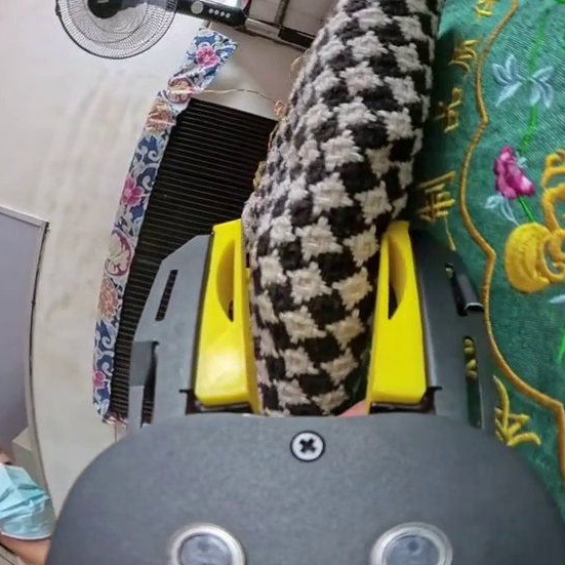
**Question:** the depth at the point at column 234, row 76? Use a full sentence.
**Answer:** From where the picture was taken, the point at column 234, row 76 is about 134 centimeters away.

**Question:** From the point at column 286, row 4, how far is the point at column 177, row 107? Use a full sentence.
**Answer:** As the crow flies, the point at column 286, row 4 to the point at column 177, row 107 is 86 centimeters.

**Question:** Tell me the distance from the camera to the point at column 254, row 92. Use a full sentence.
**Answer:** The point at column 254, row 92 lies at roughly 137 centimeters from the camera.

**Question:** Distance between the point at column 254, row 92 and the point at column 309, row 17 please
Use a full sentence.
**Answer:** The point at column 309, row 17 lies at a distance from the point at column 254, row 92 of about 57 centimeters.

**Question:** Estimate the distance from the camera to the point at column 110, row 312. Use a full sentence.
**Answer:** In this image, the depth of the point at column 110, row 312 is roughly 132 centimeters.

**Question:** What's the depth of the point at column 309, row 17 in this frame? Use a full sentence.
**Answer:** The depth of the point at column 309, row 17 is 116 centimeters.

